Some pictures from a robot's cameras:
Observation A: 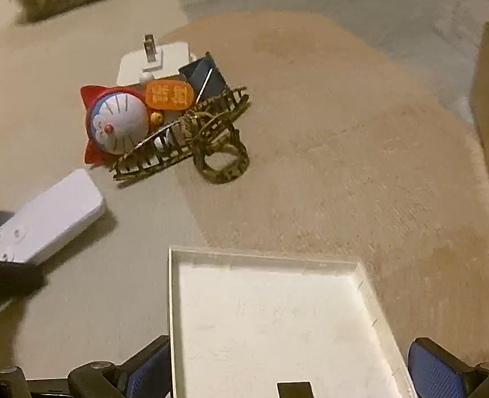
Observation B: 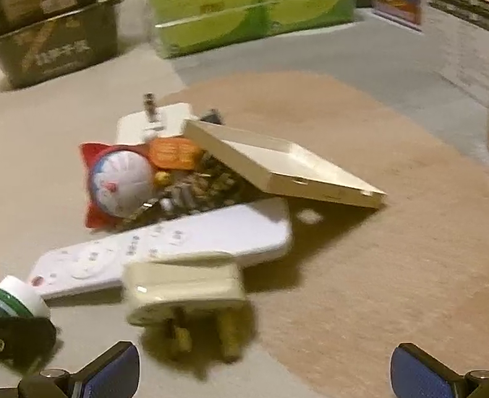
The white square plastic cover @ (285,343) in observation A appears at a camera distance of 13.2 centimetres.
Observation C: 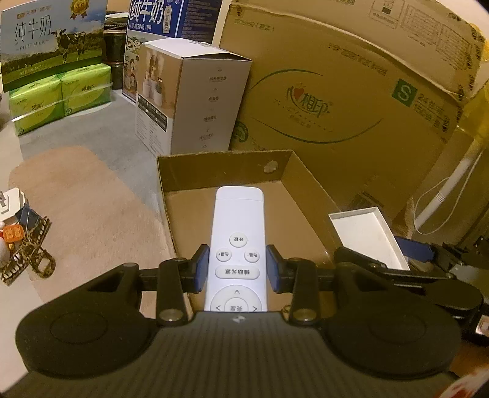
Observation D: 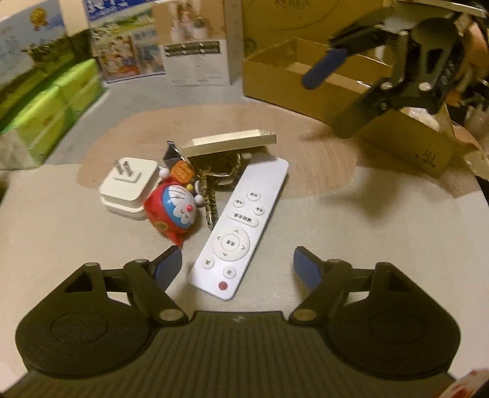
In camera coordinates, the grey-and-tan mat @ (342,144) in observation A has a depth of 25.8 centimetres.
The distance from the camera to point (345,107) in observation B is 36.5 centimetres.
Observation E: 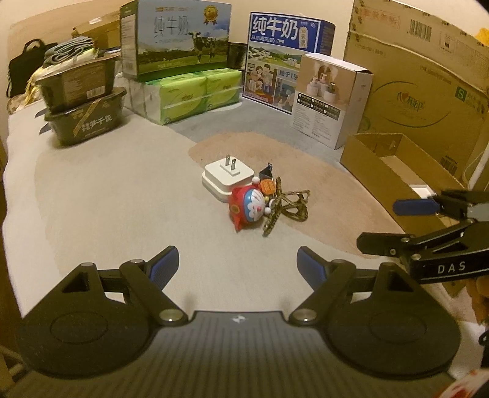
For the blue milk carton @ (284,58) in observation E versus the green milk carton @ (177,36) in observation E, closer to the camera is the green milk carton.
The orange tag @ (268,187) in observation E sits 29.1 centimetres from the camera.
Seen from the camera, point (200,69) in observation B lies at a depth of 48.8 centimetres.
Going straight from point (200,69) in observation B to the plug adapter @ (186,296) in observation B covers 36.4 centimetres.
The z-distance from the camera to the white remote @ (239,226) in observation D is 18.8 centimetres.
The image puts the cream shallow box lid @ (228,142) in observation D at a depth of 20.3 centimetres.
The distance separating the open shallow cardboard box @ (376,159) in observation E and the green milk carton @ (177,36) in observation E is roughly 49.3 centimetres.
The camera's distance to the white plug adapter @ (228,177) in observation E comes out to 30.6 centimetres.
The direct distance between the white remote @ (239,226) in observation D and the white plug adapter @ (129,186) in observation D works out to 11.5 centimetres.
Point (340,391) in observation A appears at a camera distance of 11.9 centimetres.
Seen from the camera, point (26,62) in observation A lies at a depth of 42.7 centimetres.
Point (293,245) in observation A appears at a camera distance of 20.9 centimetres.
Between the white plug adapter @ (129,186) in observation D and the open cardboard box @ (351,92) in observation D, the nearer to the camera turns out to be the white plug adapter.
